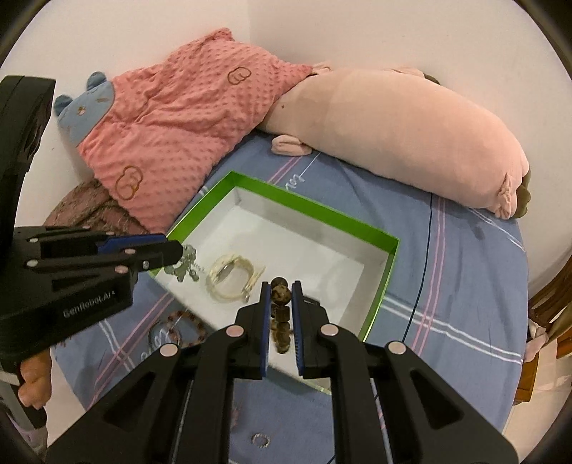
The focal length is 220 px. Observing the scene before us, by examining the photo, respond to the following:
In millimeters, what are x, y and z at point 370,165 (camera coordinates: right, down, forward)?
(174, -136, 397)

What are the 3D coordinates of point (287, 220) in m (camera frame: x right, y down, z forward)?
(0.007, -0.022, 0.353)

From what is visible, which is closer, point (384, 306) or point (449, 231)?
point (384, 306)

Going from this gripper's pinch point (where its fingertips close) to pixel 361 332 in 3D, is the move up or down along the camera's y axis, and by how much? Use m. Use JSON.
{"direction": "down", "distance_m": 0.072}

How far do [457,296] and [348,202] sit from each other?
260mm

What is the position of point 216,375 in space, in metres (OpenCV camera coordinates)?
(-0.019, 0.041, 0.053)

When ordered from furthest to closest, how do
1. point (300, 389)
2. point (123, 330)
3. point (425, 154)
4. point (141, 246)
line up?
point (425, 154), point (123, 330), point (300, 389), point (141, 246)

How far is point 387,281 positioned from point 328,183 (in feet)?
0.800

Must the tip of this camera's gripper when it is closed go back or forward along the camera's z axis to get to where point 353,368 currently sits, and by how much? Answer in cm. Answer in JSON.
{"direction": "back", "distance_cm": 7.4}

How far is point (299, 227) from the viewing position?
347 millimetres

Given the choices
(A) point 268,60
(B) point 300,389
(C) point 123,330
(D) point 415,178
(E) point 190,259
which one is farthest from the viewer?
(A) point 268,60

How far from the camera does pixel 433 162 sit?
0.317 metres

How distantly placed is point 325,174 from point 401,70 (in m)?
0.348

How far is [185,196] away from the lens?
0.364 metres

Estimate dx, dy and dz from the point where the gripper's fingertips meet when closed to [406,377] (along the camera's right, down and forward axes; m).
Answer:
(0.036, 0.007, -0.081)

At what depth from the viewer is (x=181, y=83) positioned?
1.138 feet

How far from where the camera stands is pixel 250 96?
0.404 meters

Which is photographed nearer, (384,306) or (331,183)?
(384,306)

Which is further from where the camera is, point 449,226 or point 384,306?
point 449,226

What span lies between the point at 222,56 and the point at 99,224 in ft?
1.430

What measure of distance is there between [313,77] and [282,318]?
523 millimetres

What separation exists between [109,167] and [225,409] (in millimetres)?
370

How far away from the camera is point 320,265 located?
31.6cm

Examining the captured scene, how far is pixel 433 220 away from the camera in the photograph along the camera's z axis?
0.356 m

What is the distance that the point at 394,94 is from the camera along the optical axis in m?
0.321

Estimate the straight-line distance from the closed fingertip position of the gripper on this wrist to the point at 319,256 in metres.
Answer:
0.202

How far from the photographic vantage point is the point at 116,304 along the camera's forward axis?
7.3cm
